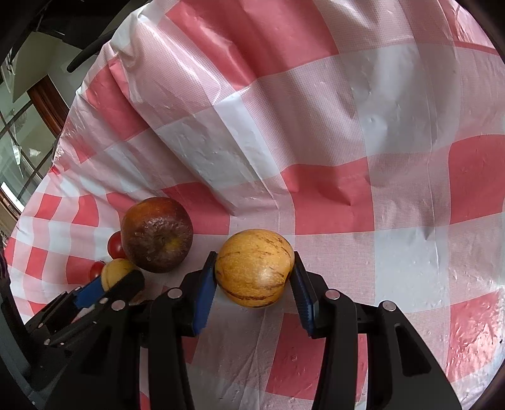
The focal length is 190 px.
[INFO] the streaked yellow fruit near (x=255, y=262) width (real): 3.8 centimeters
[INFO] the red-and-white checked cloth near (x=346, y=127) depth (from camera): 7.7 centimeters
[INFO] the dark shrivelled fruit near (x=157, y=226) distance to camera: 13.3 centimeters
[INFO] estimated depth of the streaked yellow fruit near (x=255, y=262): 8.9 centimeters
